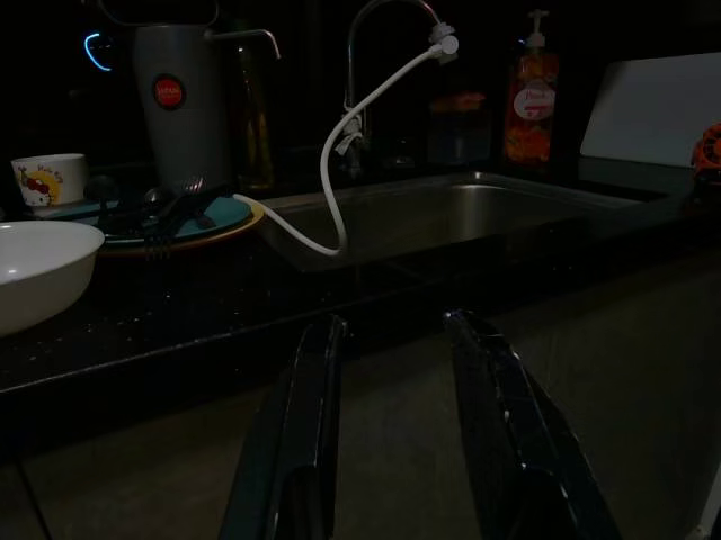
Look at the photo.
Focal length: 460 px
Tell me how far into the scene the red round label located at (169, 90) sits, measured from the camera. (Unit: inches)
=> 24.3 in
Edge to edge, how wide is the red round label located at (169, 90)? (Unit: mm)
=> 40 mm
